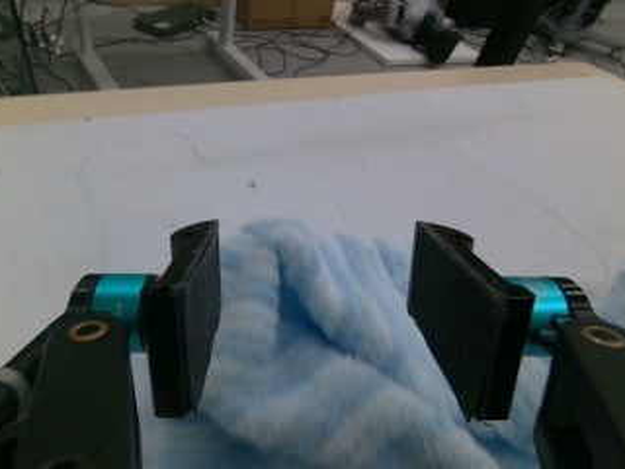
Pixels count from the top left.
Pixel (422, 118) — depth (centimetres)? about 37.6 cm
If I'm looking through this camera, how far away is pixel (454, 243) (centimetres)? about 9.4 cm
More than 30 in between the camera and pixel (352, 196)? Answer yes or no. no
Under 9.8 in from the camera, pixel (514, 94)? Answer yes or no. no
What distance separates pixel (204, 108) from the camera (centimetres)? about 31.0 cm
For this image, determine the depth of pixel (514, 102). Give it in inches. about 17.9 in
